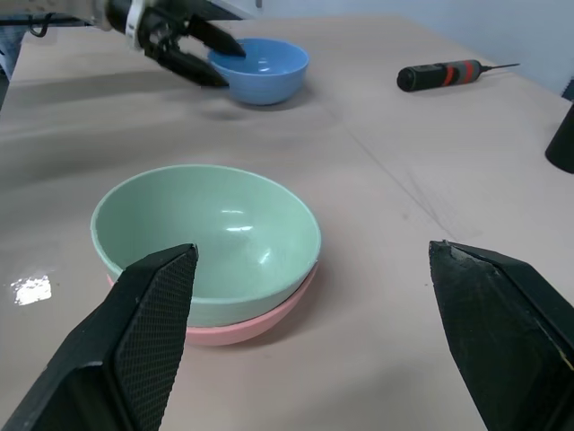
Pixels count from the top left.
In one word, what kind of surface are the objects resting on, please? Table
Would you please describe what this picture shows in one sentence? A green bowl sits inside a pink one between two dark gripper fingers, with a blue bowl, another robotic gripper and a black and red screwdriver-like tool further back.
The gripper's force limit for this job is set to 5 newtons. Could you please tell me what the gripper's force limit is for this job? The gripper's force limit is 5 newtons.
depth of the spot at (14, 284) The camera is 254 millimetres from the spot at (14, 284).
Camera distance of the spot at (98, 232)? Approximately 201 millimetres.
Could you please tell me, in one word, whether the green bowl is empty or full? Empty
Depth of the pink bowl located at (243, 329) from the viewer? I'd estimate 195 millimetres.
